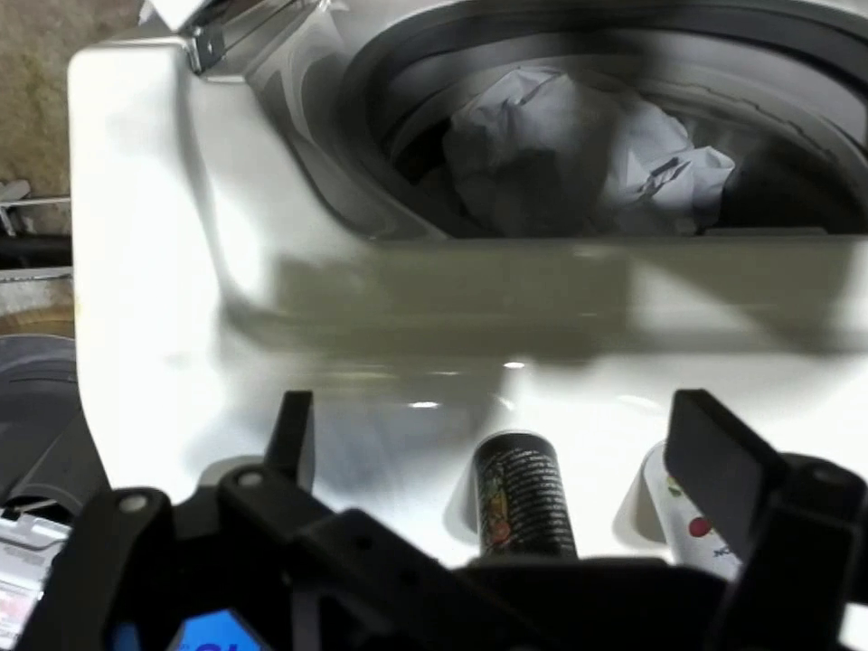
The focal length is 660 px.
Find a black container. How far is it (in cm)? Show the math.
Pixel: (523, 518)
Edges: (478, 500), (563, 493)
Apparent size = √((563 − 478)² + (500 − 493)²) = 85 px
True size ≈ 3.6 cm
Depth = focal length × true size / apparent size = 660 × 3.6 / 85 = 28.0 cm
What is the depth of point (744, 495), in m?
0.13
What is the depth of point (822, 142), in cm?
60.7
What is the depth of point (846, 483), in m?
0.11
